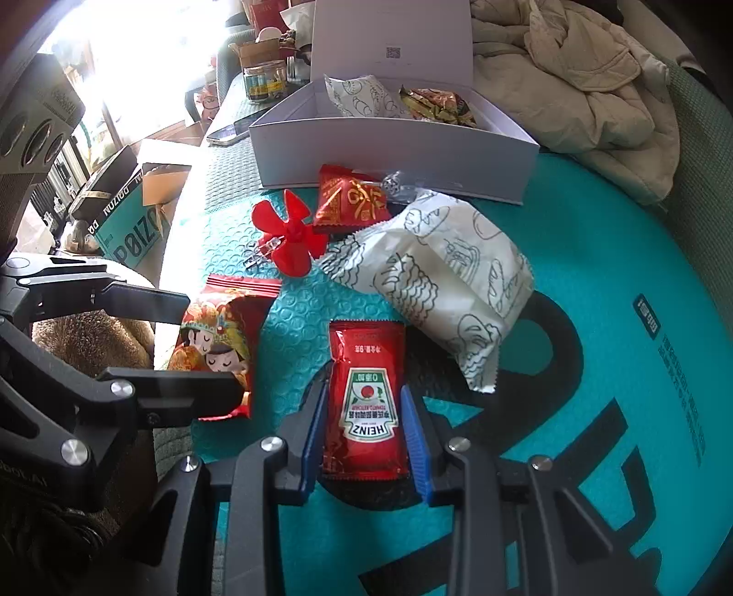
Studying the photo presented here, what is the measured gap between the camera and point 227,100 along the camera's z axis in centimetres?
44.0

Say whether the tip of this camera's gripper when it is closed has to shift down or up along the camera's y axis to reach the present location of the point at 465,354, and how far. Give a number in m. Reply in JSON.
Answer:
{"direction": "up", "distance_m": 0.020}

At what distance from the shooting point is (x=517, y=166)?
0.173m

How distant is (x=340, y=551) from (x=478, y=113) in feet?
1.385

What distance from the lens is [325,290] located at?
157 millimetres

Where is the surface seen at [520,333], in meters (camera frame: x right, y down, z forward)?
(0.090, 0.010, 0.144)

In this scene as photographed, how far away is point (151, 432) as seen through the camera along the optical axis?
13.8cm

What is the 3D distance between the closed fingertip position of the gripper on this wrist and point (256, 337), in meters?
0.061

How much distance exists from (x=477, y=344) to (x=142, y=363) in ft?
0.677

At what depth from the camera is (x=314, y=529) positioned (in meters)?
0.095

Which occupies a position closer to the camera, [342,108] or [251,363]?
[251,363]

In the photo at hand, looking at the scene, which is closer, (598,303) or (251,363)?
(251,363)

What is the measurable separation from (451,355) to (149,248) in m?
1.071

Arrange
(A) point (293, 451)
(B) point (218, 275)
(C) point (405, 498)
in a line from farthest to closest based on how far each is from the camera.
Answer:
(B) point (218, 275), (C) point (405, 498), (A) point (293, 451)

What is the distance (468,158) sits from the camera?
17.6 cm

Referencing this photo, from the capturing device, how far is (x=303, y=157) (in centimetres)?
18.6

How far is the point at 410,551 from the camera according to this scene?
9.0 cm

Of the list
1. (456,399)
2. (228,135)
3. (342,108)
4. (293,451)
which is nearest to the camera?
(293,451)

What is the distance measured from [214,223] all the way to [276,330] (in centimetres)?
11.6

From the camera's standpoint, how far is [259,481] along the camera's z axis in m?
0.061

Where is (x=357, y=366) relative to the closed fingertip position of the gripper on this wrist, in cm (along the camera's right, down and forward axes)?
(-0.4, -1.4, 0.0)

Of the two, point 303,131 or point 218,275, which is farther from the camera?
point 303,131

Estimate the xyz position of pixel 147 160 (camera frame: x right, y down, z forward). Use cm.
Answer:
(-55.0, -39.9, 47.0)

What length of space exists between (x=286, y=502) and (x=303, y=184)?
214 millimetres

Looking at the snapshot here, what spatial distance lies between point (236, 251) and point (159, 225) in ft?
2.231

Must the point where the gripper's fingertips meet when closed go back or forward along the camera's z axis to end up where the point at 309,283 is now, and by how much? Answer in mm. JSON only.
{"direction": "forward", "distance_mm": 30}

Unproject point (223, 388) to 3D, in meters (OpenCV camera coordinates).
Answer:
(-0.051, 0.026, 0.091)
